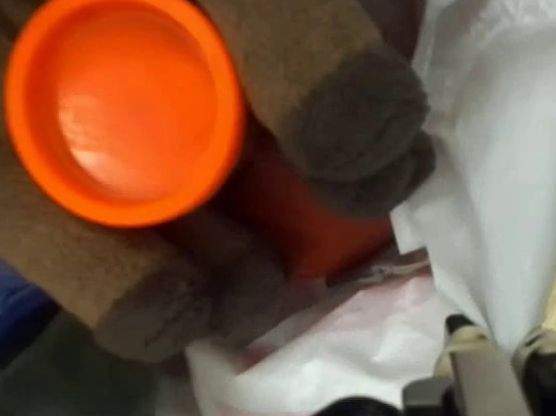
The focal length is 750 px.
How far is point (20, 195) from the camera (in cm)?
16.6
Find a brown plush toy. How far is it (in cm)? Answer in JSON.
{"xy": [173, 284], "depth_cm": 16.9}
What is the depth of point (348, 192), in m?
0.168
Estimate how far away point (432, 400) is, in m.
0.135
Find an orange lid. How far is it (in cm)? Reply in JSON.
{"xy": [123, 98], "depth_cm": 16.4}
